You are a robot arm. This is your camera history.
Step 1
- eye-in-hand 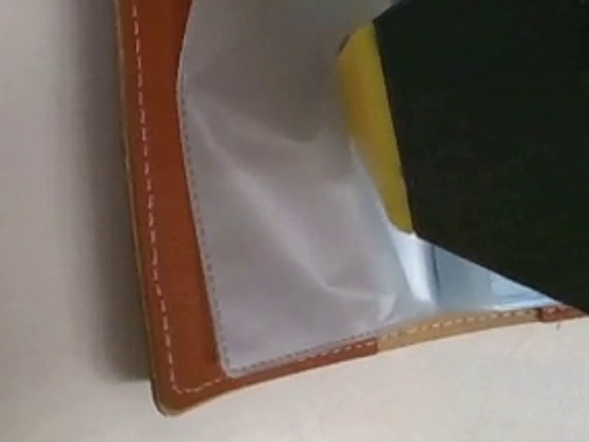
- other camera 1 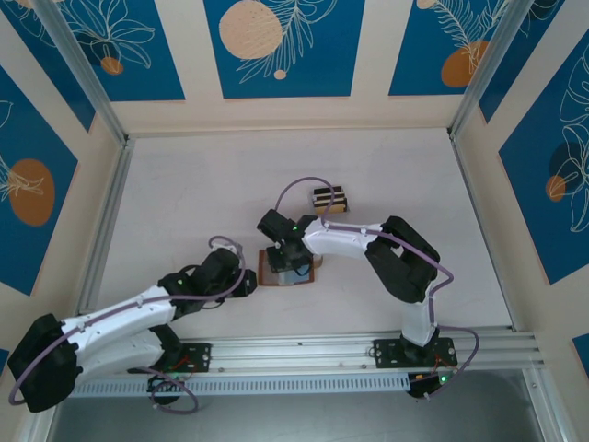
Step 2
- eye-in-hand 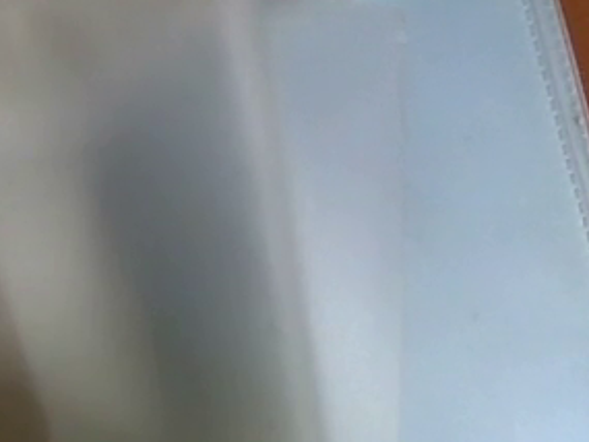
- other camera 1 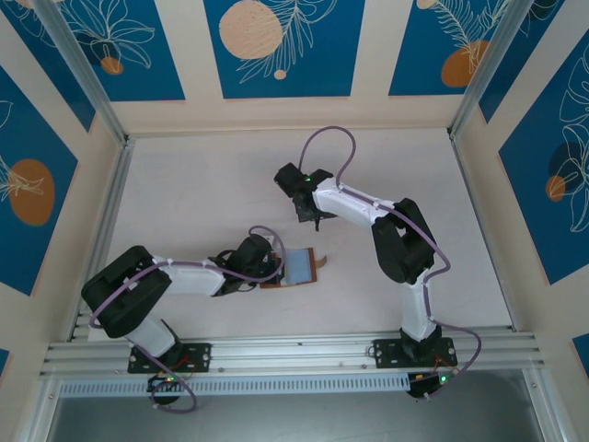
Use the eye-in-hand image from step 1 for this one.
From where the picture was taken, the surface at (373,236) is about 17.0 centimetres away.
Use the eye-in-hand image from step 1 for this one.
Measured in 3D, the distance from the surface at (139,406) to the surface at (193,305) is 2.2 centimetres.
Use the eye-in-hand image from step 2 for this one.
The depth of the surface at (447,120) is 11.1 centimetres.
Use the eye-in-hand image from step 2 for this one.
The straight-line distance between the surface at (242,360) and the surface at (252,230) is 1.5 centimetres.
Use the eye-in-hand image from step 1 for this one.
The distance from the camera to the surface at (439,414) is 19.0 centimetres.
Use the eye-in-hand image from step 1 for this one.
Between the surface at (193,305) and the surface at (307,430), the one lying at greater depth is the surface at (307,430).
